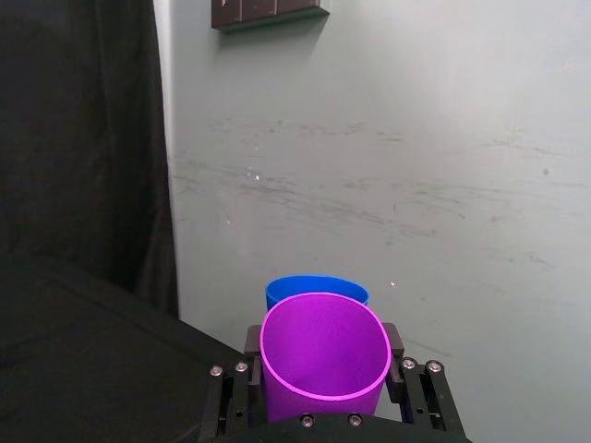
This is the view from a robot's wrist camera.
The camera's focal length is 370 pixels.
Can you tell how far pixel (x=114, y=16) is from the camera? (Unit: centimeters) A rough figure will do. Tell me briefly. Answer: It's 77 centimetres away.
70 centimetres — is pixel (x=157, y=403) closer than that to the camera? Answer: yes
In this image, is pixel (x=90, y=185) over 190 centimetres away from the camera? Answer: no
